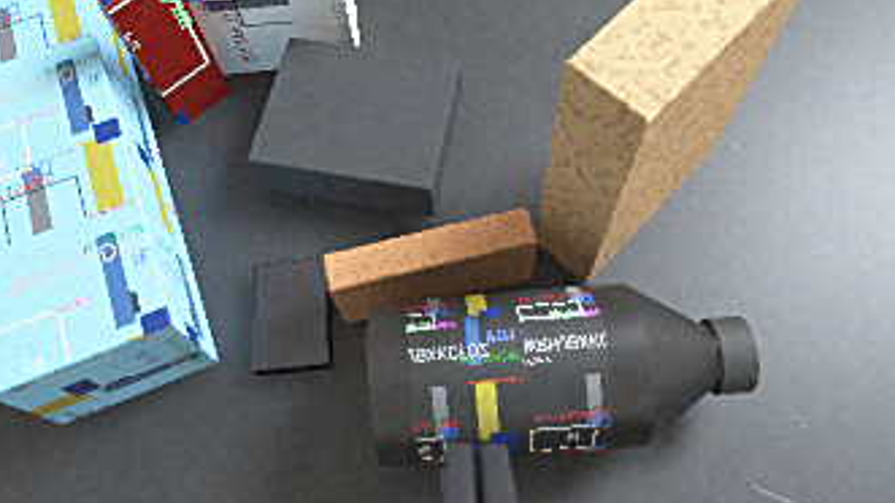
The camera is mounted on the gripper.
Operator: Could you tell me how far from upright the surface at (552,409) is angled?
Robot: 50 deg
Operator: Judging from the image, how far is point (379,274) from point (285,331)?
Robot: 5.9cm
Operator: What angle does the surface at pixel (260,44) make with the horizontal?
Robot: 90 deg
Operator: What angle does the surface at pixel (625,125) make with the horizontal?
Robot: 89 deg
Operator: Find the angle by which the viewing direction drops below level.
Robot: 67 deg
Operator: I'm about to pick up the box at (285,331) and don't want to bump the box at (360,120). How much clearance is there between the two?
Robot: 3.3cm
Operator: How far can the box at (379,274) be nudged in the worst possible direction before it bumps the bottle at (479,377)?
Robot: 0.7cm
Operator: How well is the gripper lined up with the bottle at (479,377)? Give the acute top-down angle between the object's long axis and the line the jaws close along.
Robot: 6 deg
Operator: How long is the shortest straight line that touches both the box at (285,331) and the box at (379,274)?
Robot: 0.4cm
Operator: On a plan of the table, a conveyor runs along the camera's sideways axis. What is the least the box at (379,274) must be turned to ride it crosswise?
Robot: 81 deg
